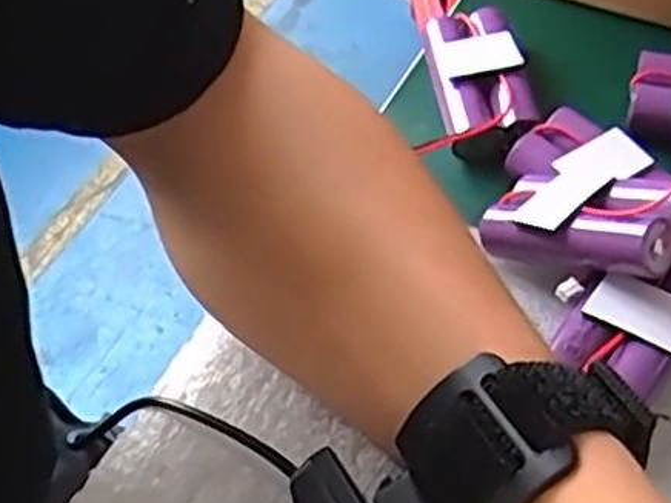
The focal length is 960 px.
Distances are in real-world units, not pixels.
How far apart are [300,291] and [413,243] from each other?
0.035 meters

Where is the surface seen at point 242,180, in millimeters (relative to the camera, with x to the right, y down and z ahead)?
(-27, -20, 286)

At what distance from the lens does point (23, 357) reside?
311 millimetres

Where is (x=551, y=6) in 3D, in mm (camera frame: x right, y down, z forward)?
(94, -106, 414)

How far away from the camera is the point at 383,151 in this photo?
0.935 feet

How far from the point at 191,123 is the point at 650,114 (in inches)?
6.83

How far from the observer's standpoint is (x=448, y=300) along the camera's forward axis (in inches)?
9.52

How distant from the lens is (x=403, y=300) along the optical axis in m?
0.246

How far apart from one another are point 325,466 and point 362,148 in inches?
3.67

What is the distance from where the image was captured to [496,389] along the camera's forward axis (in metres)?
0.207

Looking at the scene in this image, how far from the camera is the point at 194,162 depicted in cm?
29.5

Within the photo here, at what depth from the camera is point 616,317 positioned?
27.9 centimetres

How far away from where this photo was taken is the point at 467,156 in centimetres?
36.4

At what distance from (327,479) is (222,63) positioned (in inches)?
5.02

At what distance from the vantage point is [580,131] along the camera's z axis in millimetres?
345

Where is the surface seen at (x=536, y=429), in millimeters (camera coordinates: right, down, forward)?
(43, 38, 199)
